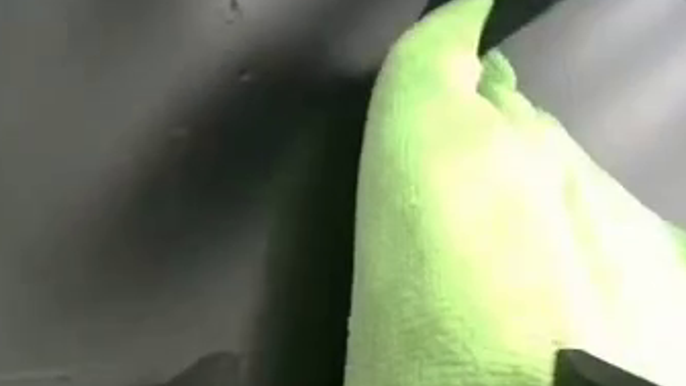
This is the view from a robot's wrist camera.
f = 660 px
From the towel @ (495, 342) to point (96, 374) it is 68mm.
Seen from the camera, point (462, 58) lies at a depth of 161mm.
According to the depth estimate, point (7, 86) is 124mm from the camera.
